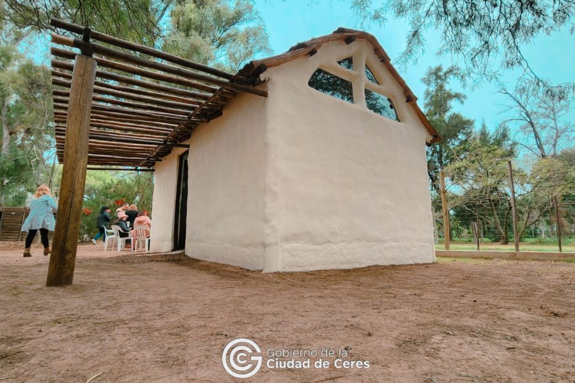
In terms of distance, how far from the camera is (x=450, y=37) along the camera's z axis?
3.98 m

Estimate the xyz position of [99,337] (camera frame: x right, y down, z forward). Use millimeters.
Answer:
(-1165, 903, 1921)

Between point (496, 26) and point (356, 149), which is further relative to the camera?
point (356, 149)

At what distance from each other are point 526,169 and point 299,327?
16304mm

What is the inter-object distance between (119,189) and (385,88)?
1380 centimetres

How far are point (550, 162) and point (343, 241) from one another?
42.5ft

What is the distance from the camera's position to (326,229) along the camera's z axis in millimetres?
5247

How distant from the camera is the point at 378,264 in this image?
19.6 ft

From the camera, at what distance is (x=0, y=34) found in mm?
15834

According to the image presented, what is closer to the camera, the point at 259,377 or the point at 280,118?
the point at 259,377

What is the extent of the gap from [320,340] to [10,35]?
21403 millimetres

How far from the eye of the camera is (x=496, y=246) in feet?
33.0

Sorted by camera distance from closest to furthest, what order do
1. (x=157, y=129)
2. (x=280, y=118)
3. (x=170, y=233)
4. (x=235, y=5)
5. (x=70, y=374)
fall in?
(x=70, y=374) → (x=280, y=118) → (x=157, y=129) → (x=170, y=233) → (x=235, y=5)

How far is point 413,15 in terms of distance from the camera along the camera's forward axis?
13.2 feet

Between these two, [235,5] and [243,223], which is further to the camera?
[235,5]

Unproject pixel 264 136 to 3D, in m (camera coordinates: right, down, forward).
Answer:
(-0.37, -0.91, 4.90)

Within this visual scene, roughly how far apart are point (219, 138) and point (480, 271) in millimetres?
5681

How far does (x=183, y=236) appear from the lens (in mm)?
8883

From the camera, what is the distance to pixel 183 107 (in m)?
5.86

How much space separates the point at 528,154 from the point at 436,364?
1920 centimetres

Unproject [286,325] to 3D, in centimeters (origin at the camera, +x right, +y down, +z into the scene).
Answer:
(-1, 97, 221)

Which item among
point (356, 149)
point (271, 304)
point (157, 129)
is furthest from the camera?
point (157, 129)

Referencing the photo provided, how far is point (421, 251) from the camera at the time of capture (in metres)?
6.87
